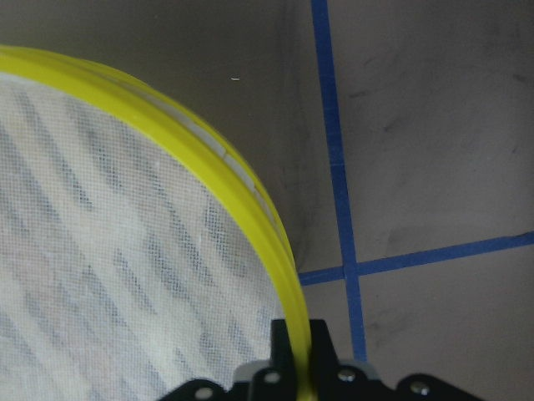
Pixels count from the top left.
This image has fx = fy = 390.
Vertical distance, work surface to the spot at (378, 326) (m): 0.000
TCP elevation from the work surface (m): 0.110
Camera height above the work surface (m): 0.253
